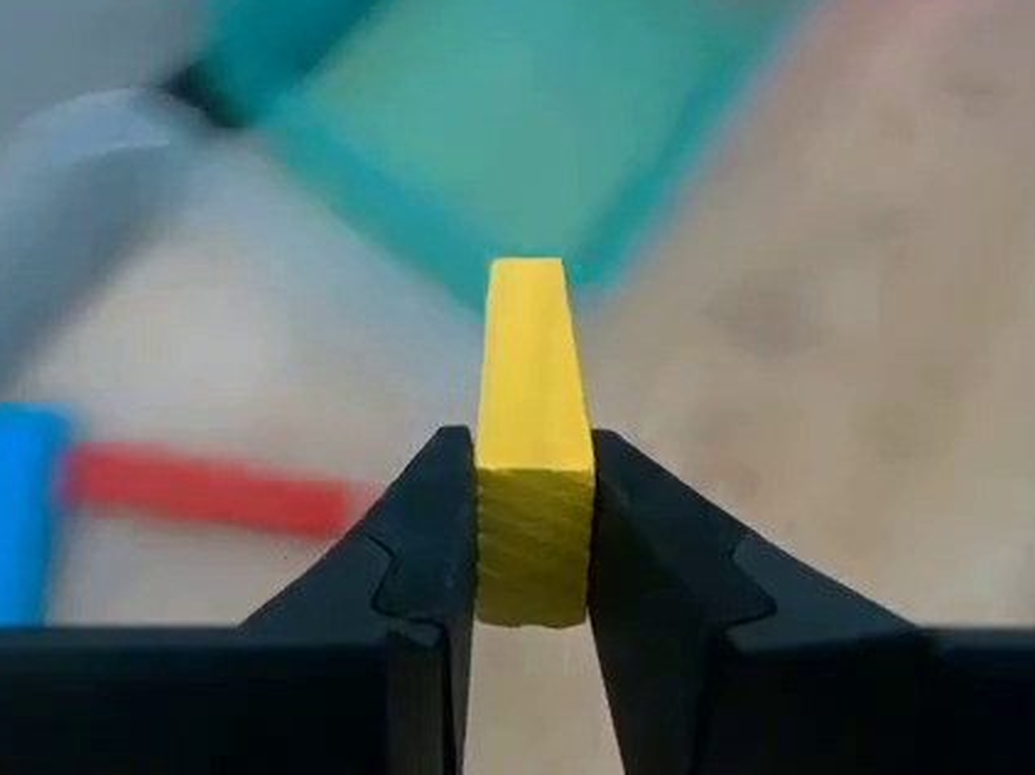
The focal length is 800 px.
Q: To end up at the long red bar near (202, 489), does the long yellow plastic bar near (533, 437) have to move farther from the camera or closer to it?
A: farther
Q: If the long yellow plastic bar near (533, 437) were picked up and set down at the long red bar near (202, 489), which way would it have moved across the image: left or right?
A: left
